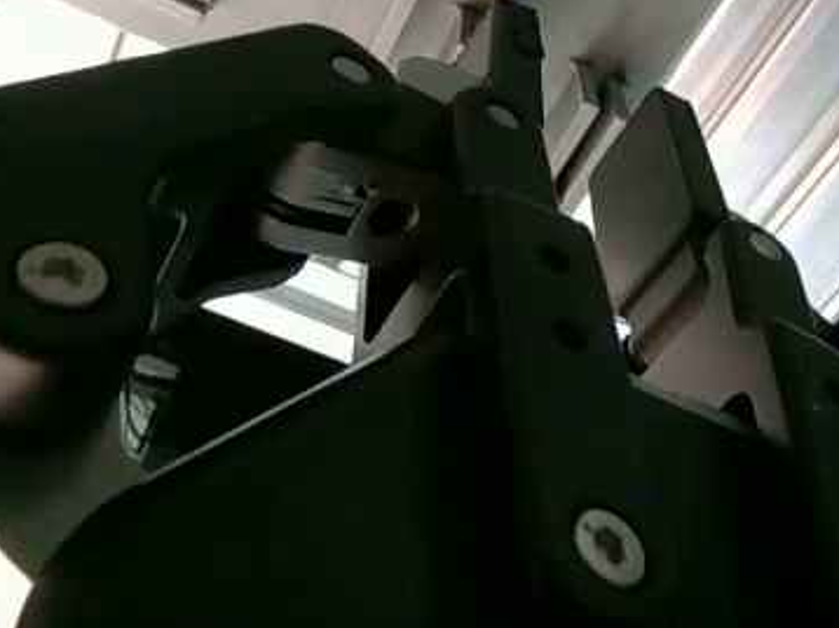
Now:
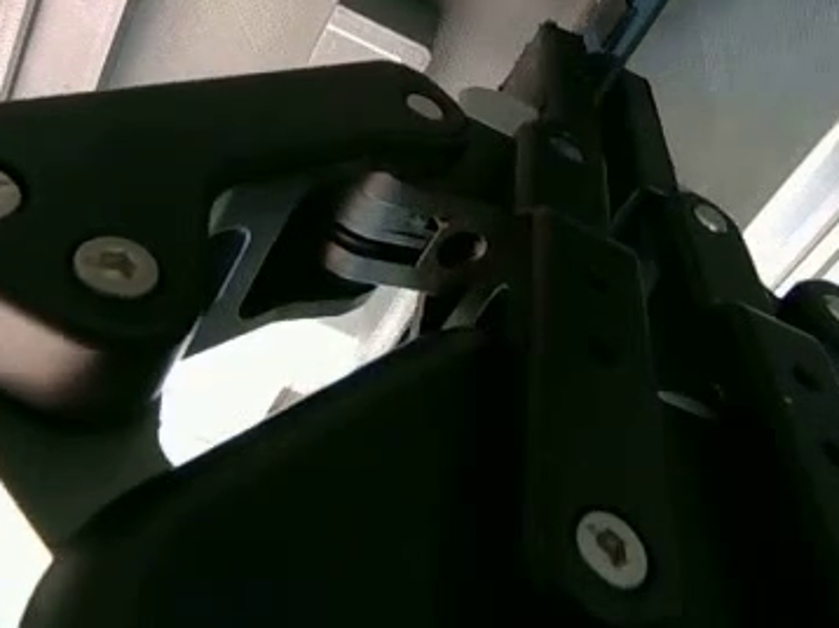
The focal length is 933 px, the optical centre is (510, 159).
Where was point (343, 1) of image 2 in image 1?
out of view
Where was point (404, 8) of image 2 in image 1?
out of view
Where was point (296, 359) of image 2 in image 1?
hidden
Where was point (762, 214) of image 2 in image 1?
[691, 46]
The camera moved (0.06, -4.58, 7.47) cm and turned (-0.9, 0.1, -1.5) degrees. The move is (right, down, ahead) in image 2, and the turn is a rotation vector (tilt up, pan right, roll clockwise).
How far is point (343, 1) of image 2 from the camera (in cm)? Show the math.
Same point in image 1: out of view, so can't triangulate
Estimated depth ≈ 14.9 cm
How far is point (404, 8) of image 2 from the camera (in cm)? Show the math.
Same point in image 1: out of view, so can't triangulate
Estimated depth ≈ 15.6 cm
